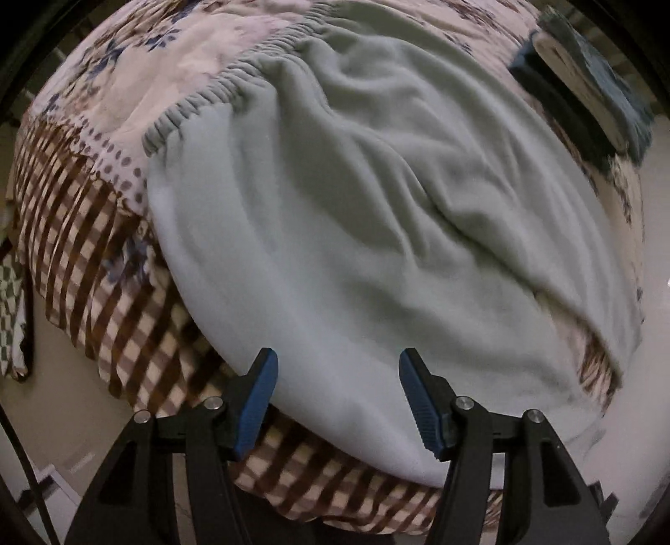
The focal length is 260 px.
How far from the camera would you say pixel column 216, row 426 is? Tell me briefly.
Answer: About 0.064 m from the camera.
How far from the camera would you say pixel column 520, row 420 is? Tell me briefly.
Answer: About 0.064 m from the camera.
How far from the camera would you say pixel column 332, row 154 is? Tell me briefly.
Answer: About 0.171 m from the camera.
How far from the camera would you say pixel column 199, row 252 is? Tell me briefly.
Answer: About 0.143 m from the camera.
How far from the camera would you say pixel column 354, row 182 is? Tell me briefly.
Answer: About 0.174 m from the camera.
